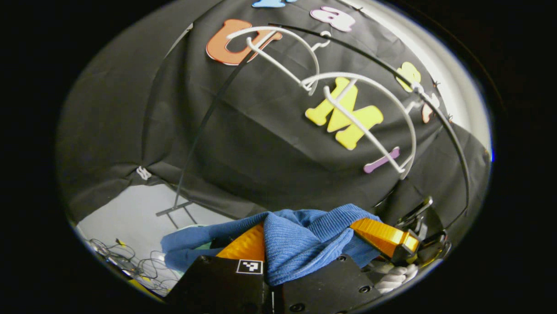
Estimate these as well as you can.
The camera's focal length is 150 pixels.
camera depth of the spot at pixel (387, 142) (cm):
63.4
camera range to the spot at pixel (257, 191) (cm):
82.6
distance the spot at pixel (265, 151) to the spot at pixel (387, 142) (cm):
66.7
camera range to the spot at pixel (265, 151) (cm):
67.5
